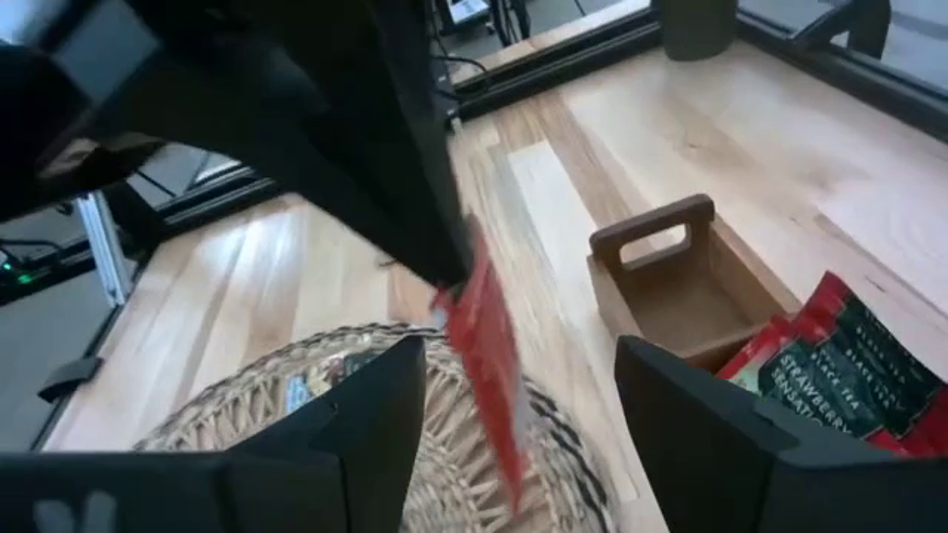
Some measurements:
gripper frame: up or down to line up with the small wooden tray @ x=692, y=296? down
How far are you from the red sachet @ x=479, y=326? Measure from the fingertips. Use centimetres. 1.1
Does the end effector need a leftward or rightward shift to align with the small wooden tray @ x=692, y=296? right
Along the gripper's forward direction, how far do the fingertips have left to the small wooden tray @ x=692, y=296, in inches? 6.6
